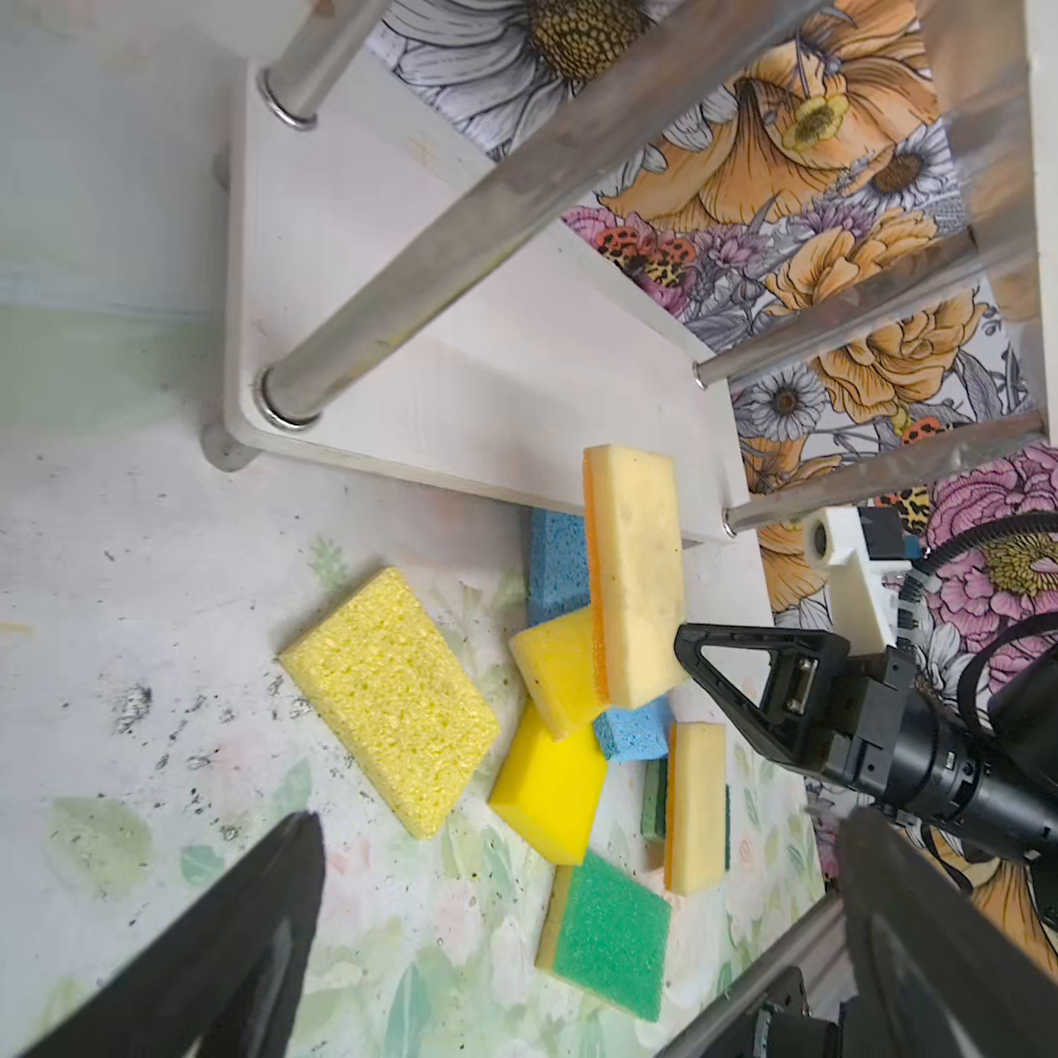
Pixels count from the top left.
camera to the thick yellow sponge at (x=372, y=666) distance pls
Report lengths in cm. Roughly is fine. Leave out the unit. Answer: 32
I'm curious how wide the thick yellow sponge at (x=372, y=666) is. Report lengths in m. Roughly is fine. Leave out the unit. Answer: 0.08
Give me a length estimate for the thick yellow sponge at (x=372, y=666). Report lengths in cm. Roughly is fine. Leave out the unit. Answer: 12
